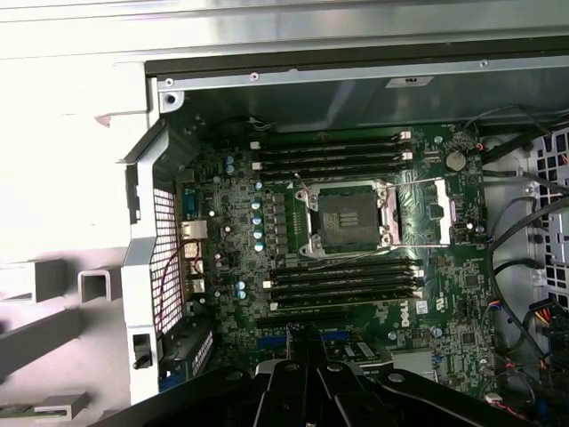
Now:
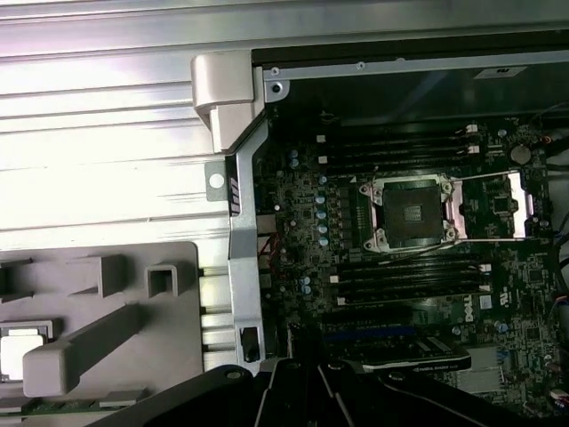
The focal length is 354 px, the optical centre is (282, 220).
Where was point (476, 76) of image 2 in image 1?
[387, 85]
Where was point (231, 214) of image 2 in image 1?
[135, 222]
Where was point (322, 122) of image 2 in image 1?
[255, 128]
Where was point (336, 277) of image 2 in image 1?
[269, 283]
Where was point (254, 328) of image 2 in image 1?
[147, 335]
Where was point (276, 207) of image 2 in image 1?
[211, 213]
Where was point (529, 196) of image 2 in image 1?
[452, 203]
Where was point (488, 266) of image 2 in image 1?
[423, 271]
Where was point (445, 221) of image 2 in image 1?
[381, 227]
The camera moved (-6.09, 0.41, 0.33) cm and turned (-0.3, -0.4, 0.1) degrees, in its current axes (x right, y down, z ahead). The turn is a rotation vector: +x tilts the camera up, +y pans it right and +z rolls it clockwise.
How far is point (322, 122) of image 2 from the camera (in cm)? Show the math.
Match in image 1: (255, 128)
Lens distortion: small
Without the rotation = (255, 128) rotated by (0.3, 0.4, -0.1) degrees = (257, 126)
Disparity in x = 257 - 322 = -65 px
Pixels from centre = 257 - 282 = -25 px
Depth = (focal length * move right - pixels from centre * move ahead) / disparity = (354 * (-6.09) - (-25) * 0.33) / (-65) = (-2155.86 - (-8.25)) / (-65) = -2147.61 / (-65) = 33.0 cm
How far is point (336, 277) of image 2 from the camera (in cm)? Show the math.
Match in image 1: (269, 283)
Lens distortion: small
Without the rotation = (269, 283) rotated by (0.3, 0.4, -0.1) degrees = (272, 281)
Disparity in x = 272 - 336 = -64 px
Pixels from centre = 272 - 282 = -10 px
Depth = (focal length * move right - pixels from centre * move ahead) / disparity = (354 * (-6.09) - (-10) * 0.33) / (-64) = (-2155.86 - (-3.3)) / (-64) = -2152.56 / (-64) = 33.6 cm
